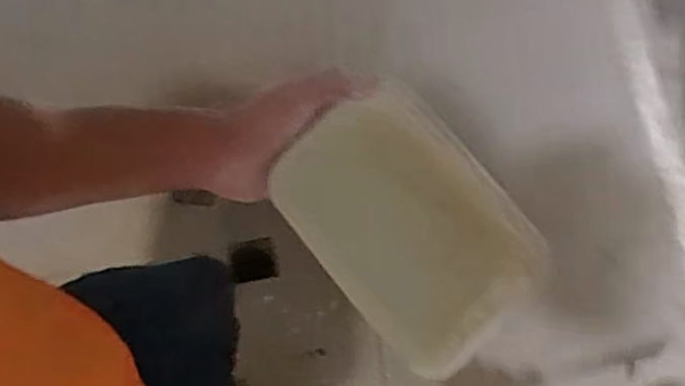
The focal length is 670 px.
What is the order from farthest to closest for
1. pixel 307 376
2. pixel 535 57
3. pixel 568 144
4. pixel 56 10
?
pixel 307 376 → pixel 56 10 → pixel 535 57 → pixel 568 144

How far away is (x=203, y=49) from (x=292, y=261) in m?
0.533

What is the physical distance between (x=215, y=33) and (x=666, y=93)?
85.8cm

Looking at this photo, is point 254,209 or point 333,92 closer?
point 333,92

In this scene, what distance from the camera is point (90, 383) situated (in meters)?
0.440

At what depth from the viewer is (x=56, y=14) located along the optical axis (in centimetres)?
117.3

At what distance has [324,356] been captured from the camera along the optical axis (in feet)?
4.688

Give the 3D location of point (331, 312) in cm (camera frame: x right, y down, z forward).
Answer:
(-2.3, 26.1, 145.3)

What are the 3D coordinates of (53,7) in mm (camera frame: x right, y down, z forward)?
(-513, -330, 1164)

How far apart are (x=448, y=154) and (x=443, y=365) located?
0.144m

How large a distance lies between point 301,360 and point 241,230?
1.063 feet

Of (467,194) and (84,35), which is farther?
(84,35)

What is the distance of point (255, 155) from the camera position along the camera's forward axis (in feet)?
1.461

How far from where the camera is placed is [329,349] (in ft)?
4.707

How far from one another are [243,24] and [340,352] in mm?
714

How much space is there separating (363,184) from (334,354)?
1.013m

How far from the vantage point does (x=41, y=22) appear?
1184 millimetres

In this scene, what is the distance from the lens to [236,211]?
1.523 metres

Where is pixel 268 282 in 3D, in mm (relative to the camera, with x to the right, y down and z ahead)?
(-166, 201, 1487)

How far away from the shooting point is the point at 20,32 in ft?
3.902

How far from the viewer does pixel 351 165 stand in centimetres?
48.0

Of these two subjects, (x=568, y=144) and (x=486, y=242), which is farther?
(x=568, y=144)

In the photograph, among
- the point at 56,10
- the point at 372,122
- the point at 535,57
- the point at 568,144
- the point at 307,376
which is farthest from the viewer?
the point at 307,376
